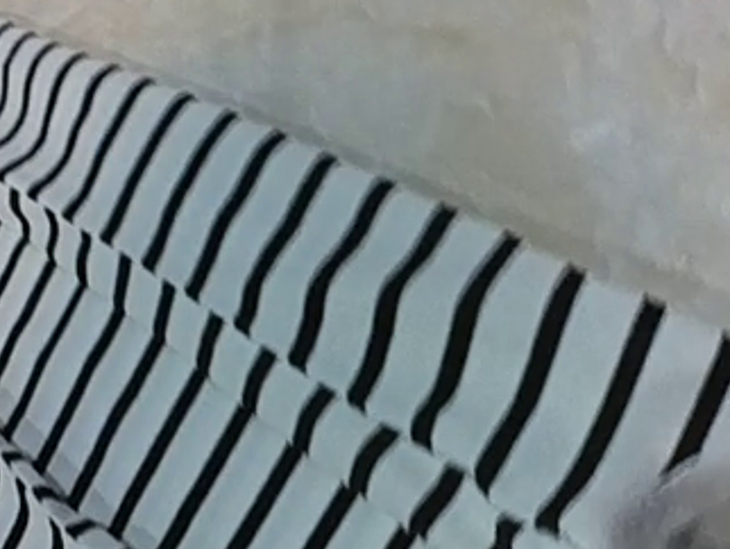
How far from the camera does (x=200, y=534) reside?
20.3 cm

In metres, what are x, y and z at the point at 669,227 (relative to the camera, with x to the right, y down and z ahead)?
(0.072, -0.011, 0.174)

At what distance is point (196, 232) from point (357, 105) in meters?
0.060

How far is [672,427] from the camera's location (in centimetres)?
16.2

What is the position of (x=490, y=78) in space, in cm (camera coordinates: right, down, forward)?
(3.3, -5.3, 20.1)

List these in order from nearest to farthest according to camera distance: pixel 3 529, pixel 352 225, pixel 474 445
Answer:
pixel 474 445
pixel 352 225
pixel 3 529

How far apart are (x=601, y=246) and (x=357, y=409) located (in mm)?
73

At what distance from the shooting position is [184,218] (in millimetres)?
228

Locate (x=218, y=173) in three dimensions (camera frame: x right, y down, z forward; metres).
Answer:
(-0.044, -0.030, 0.227)

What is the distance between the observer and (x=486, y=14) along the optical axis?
0.206 metres

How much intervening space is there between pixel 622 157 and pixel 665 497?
0.082 metres

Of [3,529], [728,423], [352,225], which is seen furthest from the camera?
[3,529]

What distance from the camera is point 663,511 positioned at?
15.8 cm

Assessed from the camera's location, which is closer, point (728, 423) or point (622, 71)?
point (728, 423)

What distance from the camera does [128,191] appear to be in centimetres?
24.0

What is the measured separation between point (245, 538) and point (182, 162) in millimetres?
114

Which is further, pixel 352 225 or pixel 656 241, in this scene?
pixel 352 225

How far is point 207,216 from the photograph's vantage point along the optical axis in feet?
0.738

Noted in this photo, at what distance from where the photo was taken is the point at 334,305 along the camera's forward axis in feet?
0.664

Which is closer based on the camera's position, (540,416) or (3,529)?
(540,416)

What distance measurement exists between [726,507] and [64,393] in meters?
0.193

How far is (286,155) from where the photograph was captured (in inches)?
8.64

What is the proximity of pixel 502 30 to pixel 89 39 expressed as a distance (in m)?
0.155
